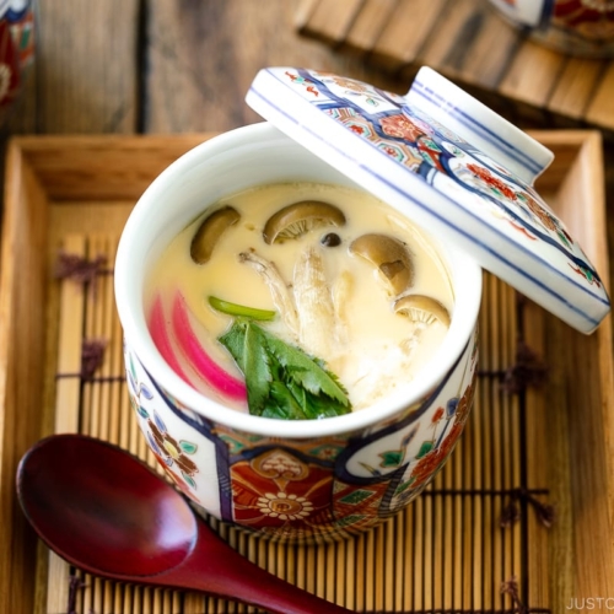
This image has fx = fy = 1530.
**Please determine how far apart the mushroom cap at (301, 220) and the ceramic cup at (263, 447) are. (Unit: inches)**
Roughly 2.8 inches

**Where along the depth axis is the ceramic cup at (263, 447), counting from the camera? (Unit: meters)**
Roughly 0.314 meters

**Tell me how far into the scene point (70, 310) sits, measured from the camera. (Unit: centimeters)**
Roughly 39.9 centimeters

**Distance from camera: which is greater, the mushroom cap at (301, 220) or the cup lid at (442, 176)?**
The mushroom cap

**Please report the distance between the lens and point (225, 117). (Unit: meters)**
Roughly 0.447 meters

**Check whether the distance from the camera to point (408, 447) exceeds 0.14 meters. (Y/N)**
Y

